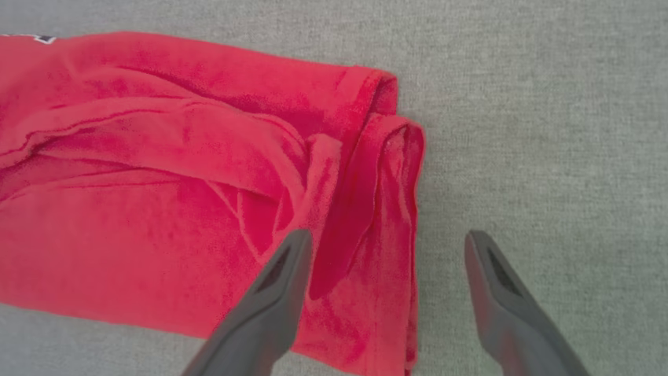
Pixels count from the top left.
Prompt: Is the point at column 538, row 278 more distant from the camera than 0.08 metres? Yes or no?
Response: yes

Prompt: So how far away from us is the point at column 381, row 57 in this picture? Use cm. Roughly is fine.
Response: approximately 17 centimetres

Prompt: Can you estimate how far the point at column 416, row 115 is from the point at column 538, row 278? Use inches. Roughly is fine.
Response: approximately 3 inches

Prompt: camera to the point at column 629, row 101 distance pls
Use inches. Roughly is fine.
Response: approximately 5 inches

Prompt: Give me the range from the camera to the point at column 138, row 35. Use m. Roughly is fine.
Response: approximately 0.20 metres

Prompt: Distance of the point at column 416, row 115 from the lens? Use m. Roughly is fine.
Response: approximately 0.16 metres

